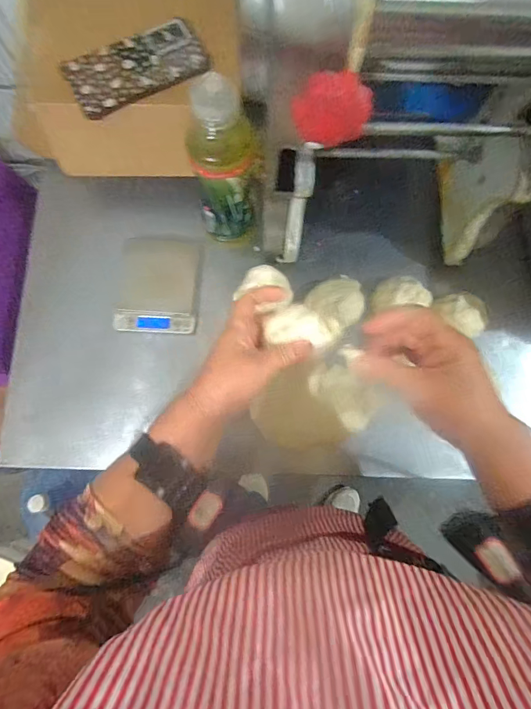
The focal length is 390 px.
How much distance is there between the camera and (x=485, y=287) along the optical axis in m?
0.609

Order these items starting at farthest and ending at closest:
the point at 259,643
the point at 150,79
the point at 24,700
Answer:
the point at 150,79 > the point at 259,643 > the point at 24,700

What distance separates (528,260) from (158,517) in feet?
1.899

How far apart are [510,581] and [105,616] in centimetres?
28.7

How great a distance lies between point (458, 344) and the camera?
0.293 m

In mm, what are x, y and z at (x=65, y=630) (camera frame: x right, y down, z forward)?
(-123, 170, 243)

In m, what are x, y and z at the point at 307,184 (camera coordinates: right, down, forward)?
(0.040, -0.162, 0.377)

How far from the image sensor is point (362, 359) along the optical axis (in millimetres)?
312

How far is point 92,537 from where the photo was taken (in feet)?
0.968

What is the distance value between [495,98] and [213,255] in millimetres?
371

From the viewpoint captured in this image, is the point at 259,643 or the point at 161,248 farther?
the point at 161,248

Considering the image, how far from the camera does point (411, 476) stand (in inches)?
19.86

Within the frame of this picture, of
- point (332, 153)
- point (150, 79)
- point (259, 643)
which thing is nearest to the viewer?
point (259, 643)

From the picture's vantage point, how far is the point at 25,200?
1.996ft

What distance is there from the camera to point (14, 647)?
0.760ft

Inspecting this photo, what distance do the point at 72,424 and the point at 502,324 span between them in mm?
635

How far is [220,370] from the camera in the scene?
0.341m

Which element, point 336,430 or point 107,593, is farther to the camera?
point 336,430

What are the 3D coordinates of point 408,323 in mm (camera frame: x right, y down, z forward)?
(113, -25, 311)

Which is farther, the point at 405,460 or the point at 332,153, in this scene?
the point at 405,460

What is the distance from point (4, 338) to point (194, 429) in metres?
0.413

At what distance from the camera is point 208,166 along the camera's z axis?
15.70 inches

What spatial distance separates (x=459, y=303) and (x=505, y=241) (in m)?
0.163
